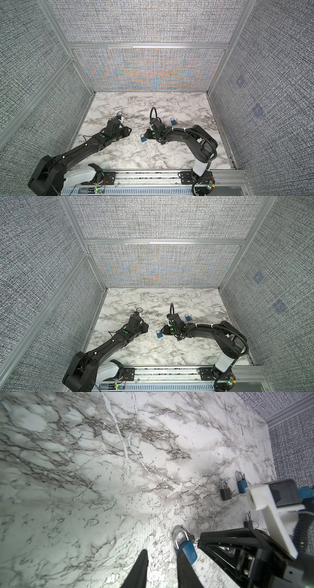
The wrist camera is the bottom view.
Compute the distance from the fingertips to the grey lock located at <226, 492>. Use cm. Roughly is fine.
=> 26 centimetres
